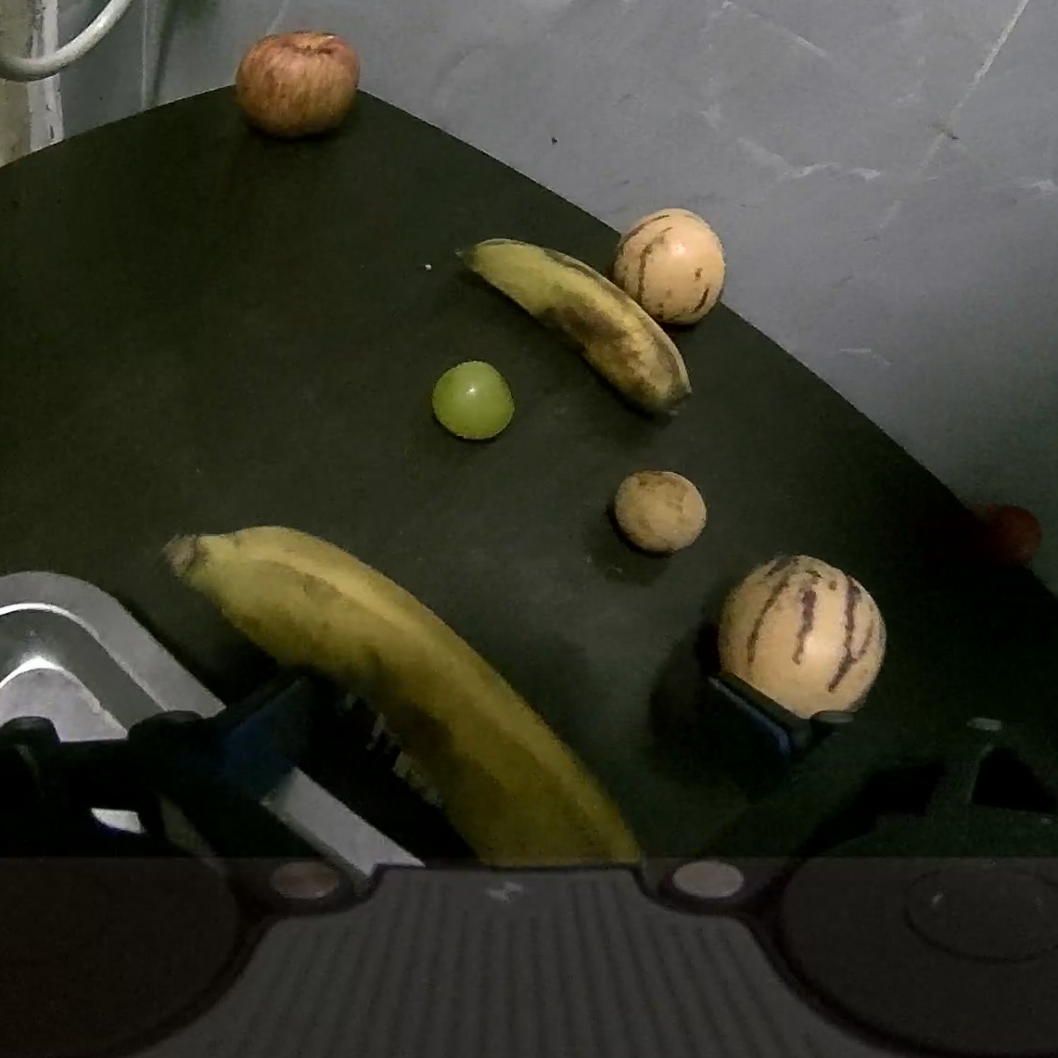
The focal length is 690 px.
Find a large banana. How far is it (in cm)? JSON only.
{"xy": [569, 296], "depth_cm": 25.9}
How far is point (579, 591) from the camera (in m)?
0.21
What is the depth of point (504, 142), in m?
0.36
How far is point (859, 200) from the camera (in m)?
0.27
